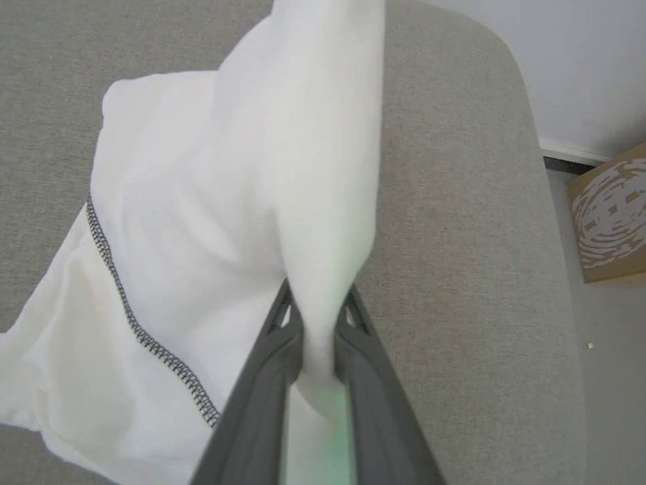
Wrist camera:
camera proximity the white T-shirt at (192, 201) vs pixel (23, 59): The white T-shirt at (192, 201)
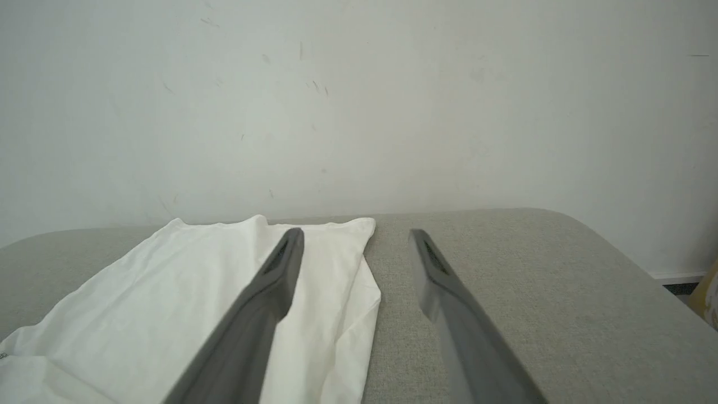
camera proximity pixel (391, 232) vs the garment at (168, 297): The garment at (168, 297)
